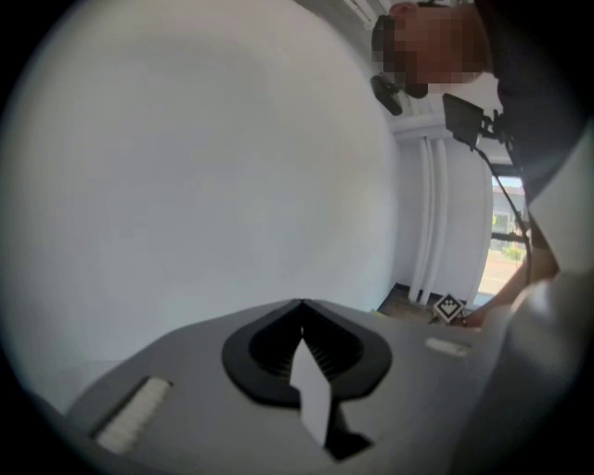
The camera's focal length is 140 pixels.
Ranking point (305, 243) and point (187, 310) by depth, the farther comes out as point (305, 243).
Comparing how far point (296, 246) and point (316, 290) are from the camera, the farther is point (316, 290).
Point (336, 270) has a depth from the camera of sixty-four centimetres.
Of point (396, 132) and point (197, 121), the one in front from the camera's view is point (197, 121).
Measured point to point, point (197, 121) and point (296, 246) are forty-five centimetres apart.
